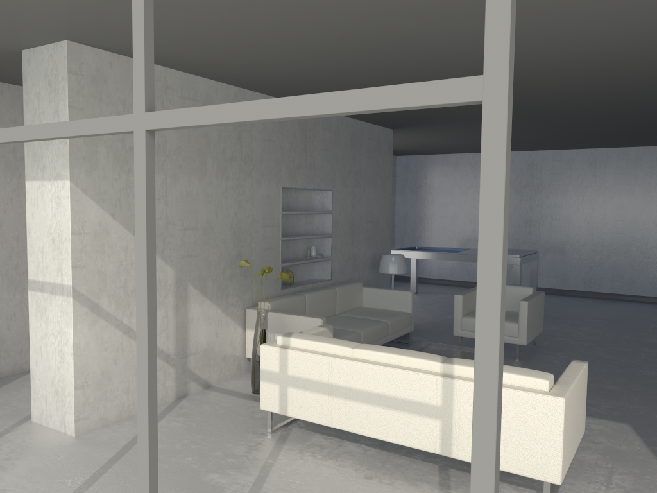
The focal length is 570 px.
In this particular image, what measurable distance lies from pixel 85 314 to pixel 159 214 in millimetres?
896

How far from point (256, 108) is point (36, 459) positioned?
2931 mm

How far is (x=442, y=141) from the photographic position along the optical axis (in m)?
8.69

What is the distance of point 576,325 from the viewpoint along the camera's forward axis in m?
7.37

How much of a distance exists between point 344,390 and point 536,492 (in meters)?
1.17

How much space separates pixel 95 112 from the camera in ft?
12.1

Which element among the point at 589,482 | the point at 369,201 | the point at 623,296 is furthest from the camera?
the point at 623,296

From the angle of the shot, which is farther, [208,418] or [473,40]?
[208,418]

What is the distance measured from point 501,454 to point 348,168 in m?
4.10

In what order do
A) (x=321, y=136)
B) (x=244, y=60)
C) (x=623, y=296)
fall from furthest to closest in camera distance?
(x=623, y=296) > (x=321, y=136) > (x=244, y=60)

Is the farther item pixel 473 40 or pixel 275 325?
pixel 275 325

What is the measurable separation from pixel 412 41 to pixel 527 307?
3.16 meters

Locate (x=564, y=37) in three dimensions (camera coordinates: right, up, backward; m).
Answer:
(1.37, 1.22, -3.31)

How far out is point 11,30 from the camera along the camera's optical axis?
10.9ft

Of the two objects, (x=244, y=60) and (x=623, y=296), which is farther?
(x=623, y=296)

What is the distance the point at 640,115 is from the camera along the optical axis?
606 cm

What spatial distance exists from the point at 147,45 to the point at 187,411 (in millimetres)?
3125

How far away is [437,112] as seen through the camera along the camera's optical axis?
6023 millimetres

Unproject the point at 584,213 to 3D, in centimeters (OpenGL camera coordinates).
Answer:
(431, 56, -956)

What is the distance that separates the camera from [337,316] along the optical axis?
5839 millimetres

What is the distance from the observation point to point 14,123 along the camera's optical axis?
487cm

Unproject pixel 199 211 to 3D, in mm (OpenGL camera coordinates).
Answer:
(-1023, 278, -4523)

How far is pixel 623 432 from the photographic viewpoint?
3845mm
